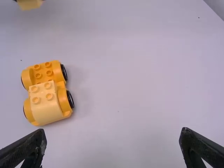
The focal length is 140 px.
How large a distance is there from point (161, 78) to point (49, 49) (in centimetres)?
20.9

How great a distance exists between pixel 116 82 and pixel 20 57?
0.579 feet

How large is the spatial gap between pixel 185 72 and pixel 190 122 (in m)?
0.090

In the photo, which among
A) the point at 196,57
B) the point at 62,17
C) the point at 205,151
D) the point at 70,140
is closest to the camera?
the point at 205,151

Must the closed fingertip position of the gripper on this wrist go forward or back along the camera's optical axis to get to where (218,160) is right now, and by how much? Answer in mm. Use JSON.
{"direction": "back", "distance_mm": 34}

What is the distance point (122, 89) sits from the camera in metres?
0.224

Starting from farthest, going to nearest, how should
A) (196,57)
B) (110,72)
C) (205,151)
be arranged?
1. (196,57)
2. (110,72)
3. (205,151)

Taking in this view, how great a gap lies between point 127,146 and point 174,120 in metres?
0.081

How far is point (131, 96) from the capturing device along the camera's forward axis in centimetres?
22.0

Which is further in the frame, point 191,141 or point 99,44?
point 99,44

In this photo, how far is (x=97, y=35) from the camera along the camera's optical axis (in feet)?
0.899

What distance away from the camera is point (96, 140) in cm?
18.8

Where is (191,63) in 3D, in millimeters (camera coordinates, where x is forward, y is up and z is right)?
(255, 41, 149)

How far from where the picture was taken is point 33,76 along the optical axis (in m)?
0.199

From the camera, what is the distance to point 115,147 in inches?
7.30

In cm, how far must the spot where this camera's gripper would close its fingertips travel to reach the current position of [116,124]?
10.7

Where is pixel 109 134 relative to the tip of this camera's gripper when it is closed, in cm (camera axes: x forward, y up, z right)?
(9.8, -3.4, -0.5)

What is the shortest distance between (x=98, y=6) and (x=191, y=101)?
278mm

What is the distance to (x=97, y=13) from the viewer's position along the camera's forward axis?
0.302 metres

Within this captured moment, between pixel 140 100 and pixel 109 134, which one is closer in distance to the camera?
pixel 109 134

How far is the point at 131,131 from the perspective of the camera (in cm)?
19.6

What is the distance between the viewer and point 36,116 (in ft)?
0.547

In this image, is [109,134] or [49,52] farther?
[49,52]

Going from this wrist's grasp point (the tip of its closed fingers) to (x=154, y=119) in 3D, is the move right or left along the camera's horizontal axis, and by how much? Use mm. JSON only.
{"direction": "right", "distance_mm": 63}

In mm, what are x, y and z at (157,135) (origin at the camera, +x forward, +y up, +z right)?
(195, -72, 64)

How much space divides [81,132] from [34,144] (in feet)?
0.378

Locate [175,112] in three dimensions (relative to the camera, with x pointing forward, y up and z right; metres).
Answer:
(0.212, -0.042, 0.098)
